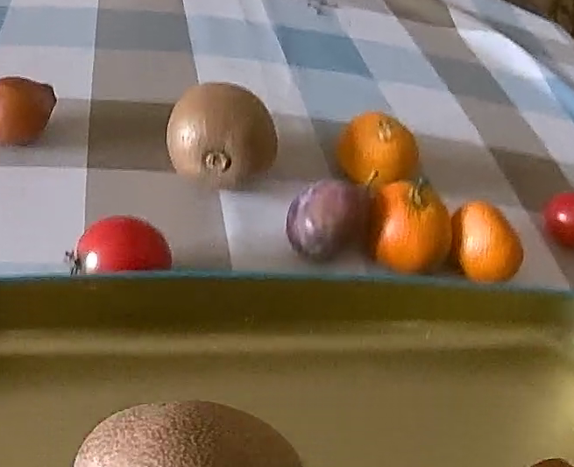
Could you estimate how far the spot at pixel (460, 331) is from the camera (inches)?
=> About 10.8 inches from the camera.
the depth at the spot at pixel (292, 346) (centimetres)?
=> I'd estimate 24.7 centimetres.
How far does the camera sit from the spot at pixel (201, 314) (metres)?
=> Its depth is about 0.233 metres.
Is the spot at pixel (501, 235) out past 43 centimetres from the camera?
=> nope
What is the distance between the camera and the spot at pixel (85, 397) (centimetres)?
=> Roughly 20.9 centimetres from the viewpoint.
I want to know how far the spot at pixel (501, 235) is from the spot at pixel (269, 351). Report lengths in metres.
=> Close to 0.127 metres.
